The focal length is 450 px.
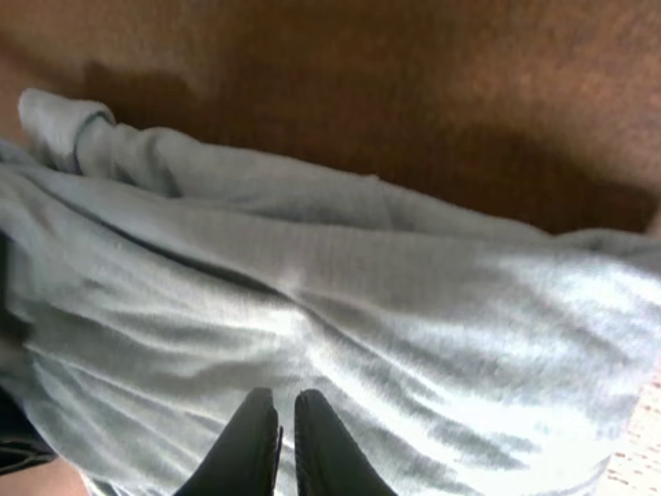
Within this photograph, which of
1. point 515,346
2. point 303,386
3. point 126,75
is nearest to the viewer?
point 515,346

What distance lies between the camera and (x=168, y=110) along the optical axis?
0.149 metres

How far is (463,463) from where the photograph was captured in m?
0.118

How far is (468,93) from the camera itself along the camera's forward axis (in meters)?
0.114

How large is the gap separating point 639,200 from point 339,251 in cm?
6.9

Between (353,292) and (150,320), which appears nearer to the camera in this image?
(353,292)

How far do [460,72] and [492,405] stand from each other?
0.081m

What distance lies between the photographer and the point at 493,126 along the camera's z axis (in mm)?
114

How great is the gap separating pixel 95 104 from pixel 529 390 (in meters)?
0.152

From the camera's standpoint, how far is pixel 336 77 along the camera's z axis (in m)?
0.124

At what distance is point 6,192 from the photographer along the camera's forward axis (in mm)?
142

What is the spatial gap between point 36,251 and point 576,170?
16.4 cm

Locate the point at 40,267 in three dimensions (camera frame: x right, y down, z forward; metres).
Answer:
(-0.102, 0.007, 0.147)

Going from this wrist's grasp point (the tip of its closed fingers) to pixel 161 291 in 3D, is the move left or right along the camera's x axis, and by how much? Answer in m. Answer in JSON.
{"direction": "left", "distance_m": 0.041}

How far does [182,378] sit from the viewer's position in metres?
0.140

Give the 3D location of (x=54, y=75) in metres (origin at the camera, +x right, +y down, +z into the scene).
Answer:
(-0.109, -0.068, 0.164)

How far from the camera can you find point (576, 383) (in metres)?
0.107

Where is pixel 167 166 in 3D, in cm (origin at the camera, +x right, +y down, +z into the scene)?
(-5.1, -2.5, 13.3)

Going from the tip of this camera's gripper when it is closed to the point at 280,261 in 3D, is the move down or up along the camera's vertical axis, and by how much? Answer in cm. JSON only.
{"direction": "up", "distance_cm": 3.1}

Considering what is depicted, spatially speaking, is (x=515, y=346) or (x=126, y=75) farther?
(x=126, y=75)

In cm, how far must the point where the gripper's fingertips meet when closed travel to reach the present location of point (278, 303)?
3.4

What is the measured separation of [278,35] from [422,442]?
118mm

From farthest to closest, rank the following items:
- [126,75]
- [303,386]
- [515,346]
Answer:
1. [126,75]
2. [303,386]
3. [515,346]

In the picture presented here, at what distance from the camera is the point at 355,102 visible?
124mm

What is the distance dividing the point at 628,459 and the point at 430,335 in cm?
6.9

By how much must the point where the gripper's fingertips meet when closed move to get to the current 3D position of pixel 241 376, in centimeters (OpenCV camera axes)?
(-1.7, 0.5, 3.9)
